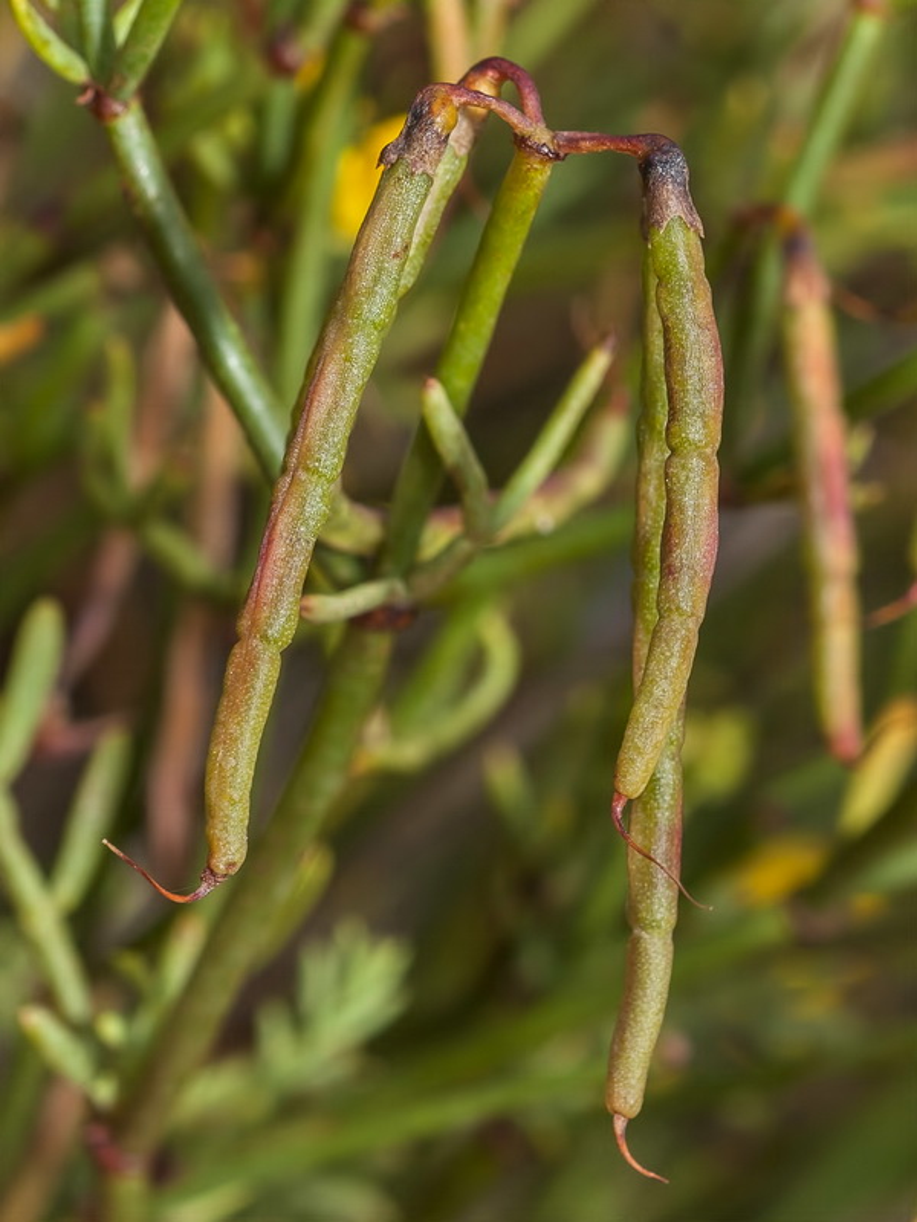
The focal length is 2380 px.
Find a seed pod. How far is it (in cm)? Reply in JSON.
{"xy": [314, 477], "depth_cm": 7.5}
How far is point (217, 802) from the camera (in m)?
0.075
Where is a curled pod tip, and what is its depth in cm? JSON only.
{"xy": [173, 895], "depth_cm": 7.7}
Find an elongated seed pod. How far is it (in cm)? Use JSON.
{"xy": [667, 776], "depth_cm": 7.8}
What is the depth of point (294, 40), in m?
0.105
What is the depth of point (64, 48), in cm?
8.3
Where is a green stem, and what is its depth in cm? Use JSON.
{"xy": [255, 894], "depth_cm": 9.2}
